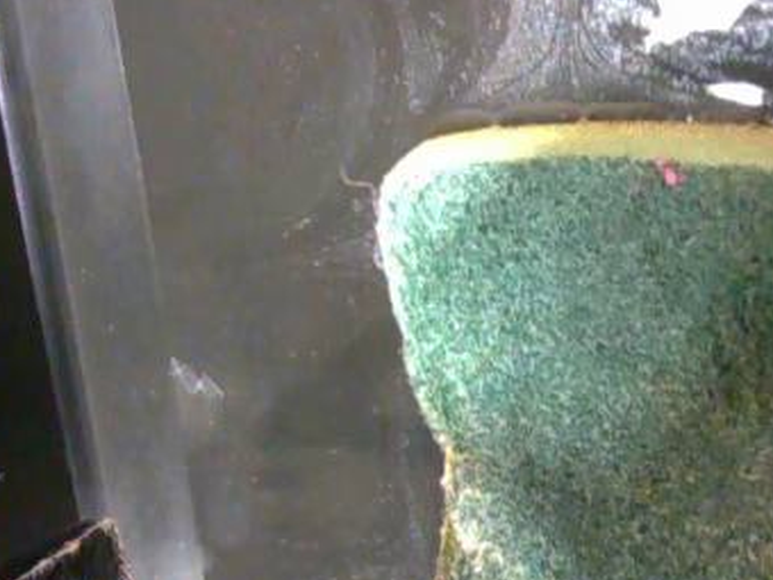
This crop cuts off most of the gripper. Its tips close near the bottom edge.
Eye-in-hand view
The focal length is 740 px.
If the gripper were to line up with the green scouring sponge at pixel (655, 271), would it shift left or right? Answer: Right
